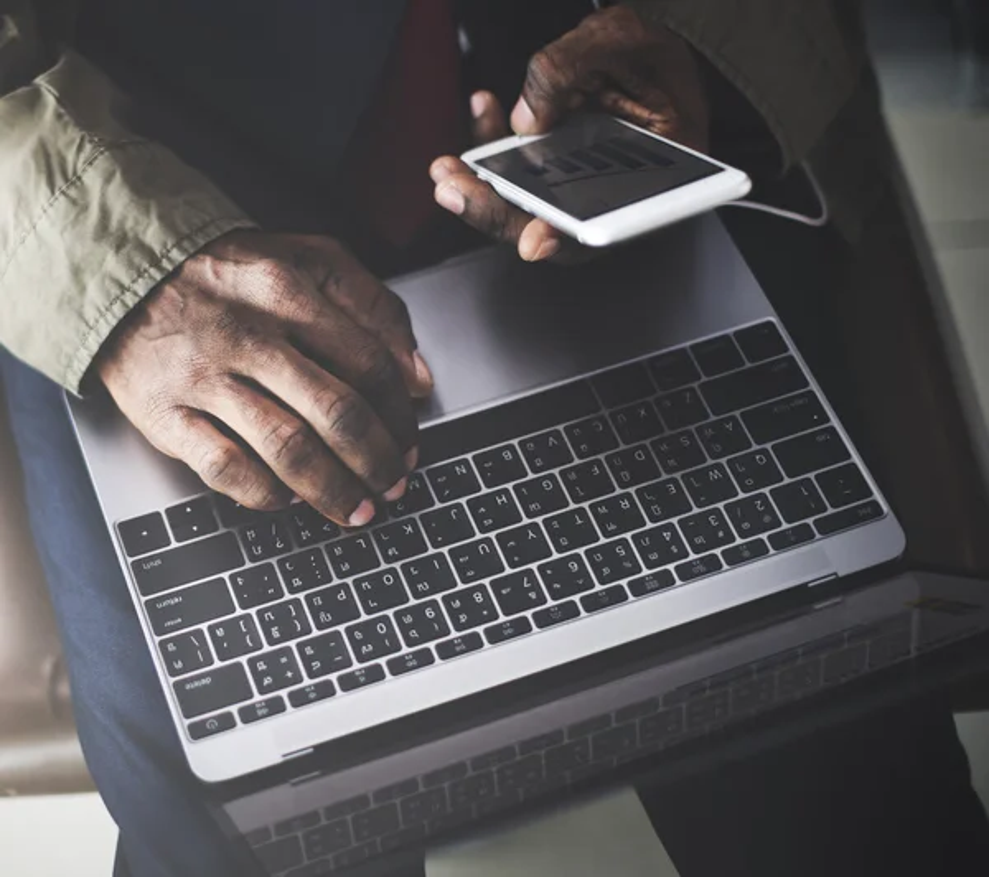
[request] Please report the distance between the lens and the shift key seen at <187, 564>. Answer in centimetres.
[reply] 65.8 cm.
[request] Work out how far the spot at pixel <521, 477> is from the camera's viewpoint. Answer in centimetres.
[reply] 67.3 cm.
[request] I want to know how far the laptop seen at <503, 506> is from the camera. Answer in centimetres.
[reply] 66.7 cm.
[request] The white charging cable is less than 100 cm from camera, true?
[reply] Yes.
